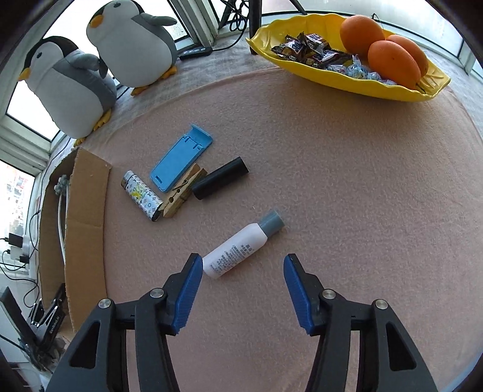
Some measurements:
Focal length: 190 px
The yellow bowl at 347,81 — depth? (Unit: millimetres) About 115 millimetres from the camera.
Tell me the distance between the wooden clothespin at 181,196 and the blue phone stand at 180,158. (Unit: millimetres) They're about 46 millimetres apart.
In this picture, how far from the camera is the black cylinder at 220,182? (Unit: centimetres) Somewhere near 15.9 centimetres.
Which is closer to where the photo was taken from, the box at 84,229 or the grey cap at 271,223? Should be the grey cap.
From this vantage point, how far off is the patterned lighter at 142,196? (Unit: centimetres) Depth: 18.0 centimetres.
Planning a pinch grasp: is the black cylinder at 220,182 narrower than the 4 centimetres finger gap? yes
